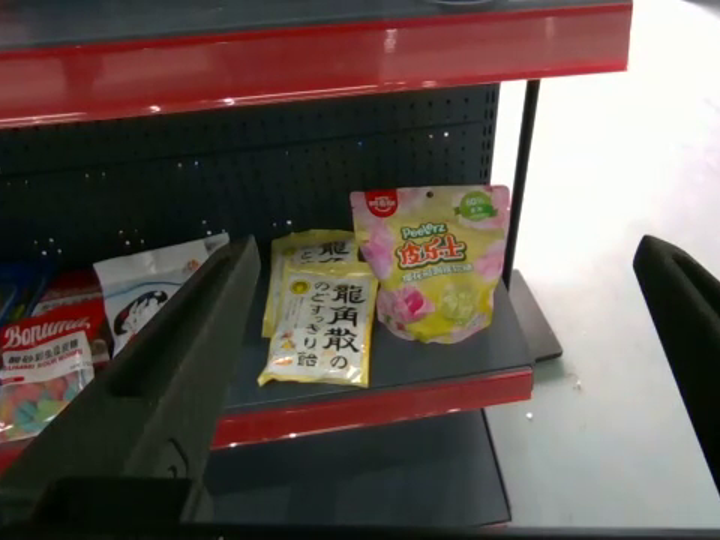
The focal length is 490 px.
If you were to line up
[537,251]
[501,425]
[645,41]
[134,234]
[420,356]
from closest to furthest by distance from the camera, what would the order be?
[420,356] < [134,234] < [501,425] < [537,251] < [645,41]

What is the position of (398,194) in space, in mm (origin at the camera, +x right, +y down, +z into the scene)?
(44, -82, 541)

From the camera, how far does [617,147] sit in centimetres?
158.7

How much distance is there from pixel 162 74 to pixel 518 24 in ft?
0.70

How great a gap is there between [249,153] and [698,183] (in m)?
1.43

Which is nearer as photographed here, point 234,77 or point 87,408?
point 87,408

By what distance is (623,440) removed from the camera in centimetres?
98.9

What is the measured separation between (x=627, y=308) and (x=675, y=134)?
808 millimetres

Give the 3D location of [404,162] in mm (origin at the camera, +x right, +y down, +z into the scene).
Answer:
(69, -159, 739)

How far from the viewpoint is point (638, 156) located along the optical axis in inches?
61.20

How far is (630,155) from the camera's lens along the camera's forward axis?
1562 millimetres

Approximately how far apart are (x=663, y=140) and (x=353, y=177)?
1376 mm

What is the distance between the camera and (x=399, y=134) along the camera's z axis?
0.71 metres

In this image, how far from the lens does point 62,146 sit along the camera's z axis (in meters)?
0.69

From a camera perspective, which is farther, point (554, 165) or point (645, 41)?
point (645, 41)

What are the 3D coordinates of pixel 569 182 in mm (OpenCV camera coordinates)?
(664, -276, 1507)

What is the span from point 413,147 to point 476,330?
28.2 centimetres

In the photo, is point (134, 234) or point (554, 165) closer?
point (134, 234)

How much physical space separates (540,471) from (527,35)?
90.4 centimetres

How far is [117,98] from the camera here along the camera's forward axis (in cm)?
30.2

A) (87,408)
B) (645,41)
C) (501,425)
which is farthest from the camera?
(645,41)

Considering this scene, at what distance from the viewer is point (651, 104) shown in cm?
171.8

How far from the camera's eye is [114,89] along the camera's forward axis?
0.30m
